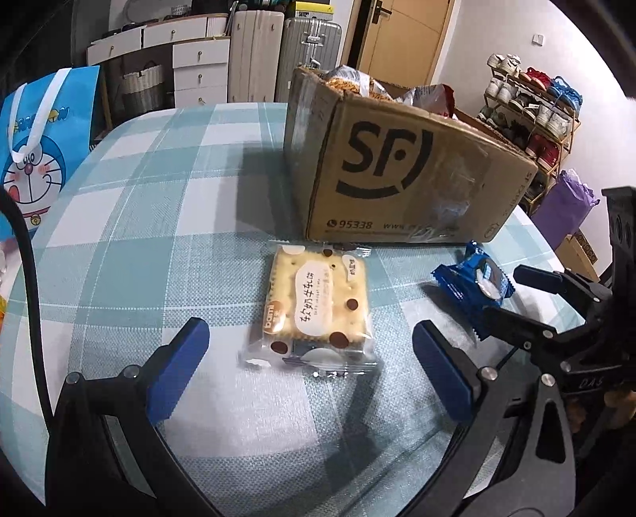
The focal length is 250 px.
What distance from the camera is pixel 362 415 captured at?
0.129 meters

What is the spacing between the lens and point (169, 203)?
0.226 meters

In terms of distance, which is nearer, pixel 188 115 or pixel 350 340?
pixel 350 340

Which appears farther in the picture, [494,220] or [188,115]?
[188,115]

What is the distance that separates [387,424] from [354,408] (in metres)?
0.026

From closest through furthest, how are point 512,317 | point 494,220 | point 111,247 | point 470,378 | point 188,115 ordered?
point 470,378, point 512,317, point 111,247, point 494,220, point 188,115

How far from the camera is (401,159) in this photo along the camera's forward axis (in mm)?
157

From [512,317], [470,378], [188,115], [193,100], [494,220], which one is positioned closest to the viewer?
[470,378]

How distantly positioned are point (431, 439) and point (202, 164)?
0.370 meters

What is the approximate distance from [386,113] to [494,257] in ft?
0.845

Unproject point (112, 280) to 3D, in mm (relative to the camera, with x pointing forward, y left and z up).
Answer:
(155, 167, -25)

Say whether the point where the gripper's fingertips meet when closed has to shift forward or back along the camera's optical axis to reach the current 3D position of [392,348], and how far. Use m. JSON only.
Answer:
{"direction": "forward", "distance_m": 0.034}

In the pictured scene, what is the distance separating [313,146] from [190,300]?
0.147 meters

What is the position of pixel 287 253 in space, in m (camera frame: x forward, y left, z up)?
(0.184, 0.017, -0.001)

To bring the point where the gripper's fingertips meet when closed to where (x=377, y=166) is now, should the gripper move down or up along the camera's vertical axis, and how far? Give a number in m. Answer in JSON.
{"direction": "up", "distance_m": 0.094}

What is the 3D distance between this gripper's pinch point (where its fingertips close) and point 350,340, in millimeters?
34

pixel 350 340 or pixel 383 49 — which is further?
pixel 383 49

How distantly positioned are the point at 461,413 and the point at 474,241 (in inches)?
9.69

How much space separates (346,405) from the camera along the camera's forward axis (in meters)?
0.133

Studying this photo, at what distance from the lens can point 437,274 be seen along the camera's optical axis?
0.655 feet

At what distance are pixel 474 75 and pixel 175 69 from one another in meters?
2.766

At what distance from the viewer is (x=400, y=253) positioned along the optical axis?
0.762 ft

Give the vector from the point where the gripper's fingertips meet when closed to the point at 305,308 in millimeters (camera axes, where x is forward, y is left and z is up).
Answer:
(22, 3, -1)

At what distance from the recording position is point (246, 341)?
152 millimetres

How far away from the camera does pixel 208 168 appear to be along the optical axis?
0.278 metres

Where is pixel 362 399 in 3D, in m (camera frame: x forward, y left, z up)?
(0.136, -0.034, -0.097)

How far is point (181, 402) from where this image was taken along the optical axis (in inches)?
4.50
